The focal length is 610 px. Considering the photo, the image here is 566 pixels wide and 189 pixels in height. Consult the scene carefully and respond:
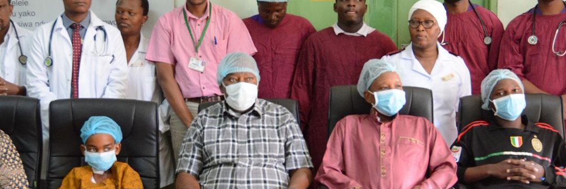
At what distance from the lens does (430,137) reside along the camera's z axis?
2882mm

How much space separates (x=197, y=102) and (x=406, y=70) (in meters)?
1.24

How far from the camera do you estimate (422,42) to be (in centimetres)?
328

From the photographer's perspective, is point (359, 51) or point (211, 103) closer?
point (211, 103)

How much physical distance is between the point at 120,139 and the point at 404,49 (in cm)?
160

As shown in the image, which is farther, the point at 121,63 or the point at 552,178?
the point at 121,63

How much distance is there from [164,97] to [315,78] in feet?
3.16

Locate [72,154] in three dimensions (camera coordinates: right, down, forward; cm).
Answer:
(-102, 29, 303)

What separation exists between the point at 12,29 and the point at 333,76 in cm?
202

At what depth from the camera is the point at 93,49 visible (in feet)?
11.8

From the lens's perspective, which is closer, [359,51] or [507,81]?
[507,81]

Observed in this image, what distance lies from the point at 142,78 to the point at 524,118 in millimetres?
2228

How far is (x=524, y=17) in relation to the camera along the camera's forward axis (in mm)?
3628

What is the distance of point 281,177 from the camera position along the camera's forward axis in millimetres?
2854

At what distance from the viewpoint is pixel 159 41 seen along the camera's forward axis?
369cm

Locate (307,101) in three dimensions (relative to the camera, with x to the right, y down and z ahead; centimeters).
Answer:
(15, 4, 377)

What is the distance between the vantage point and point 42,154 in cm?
311

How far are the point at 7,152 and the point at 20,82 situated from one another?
3.44ft

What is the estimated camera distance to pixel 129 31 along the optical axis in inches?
156

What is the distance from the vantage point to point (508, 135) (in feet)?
9.63

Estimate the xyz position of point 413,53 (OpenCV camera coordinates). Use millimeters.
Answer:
(723, -227, 3379)
